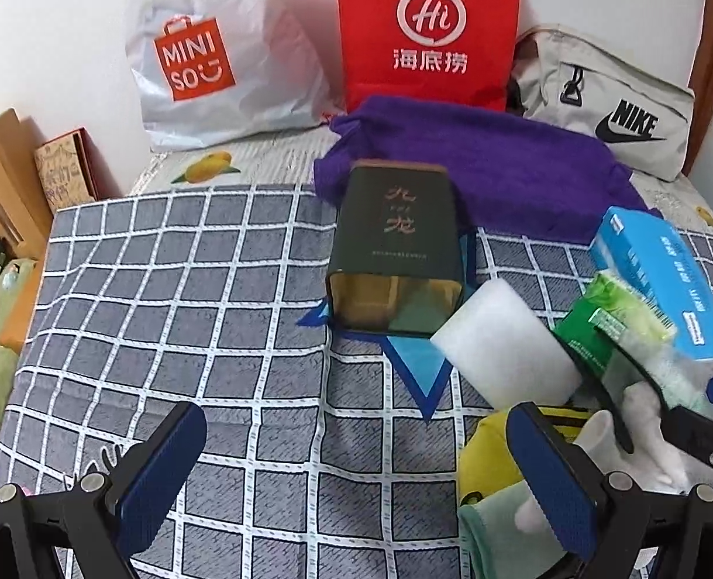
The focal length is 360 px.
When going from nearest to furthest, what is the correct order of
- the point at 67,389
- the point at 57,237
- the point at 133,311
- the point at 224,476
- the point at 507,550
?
the point at 507,550 → the point at 224,476 → the point at 67,389 → the point at 133,311 → the point at 57,237

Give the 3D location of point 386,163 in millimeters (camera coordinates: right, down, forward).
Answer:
(23, -97, 265)

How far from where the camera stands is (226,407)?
8.03 inches

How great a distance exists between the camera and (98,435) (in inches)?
7.16

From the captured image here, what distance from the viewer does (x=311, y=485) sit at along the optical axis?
0.166 m

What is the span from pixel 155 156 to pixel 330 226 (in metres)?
0.329

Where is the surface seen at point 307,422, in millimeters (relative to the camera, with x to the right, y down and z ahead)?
(-28, 75, 191)

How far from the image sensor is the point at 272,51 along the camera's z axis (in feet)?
1.065

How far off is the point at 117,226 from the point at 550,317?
0.411 m

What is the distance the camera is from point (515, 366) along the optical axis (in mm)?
172

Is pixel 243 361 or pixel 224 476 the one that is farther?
pixel 243 361

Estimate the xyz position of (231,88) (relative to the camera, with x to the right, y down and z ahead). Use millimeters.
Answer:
(-140, -229, 344)

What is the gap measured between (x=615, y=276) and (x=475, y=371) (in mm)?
132

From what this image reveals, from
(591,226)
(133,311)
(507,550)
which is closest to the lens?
(507,550)

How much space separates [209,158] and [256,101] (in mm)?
93

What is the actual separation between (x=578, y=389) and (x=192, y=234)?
32.6 cm

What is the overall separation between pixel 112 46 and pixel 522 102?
0.705 meters

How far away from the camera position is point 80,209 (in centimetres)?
31.0

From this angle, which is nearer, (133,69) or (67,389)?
(67,389)

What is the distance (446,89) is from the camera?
418mm

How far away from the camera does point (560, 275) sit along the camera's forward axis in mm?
272

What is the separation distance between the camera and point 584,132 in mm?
398

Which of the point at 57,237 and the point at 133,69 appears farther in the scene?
the point at 133,69
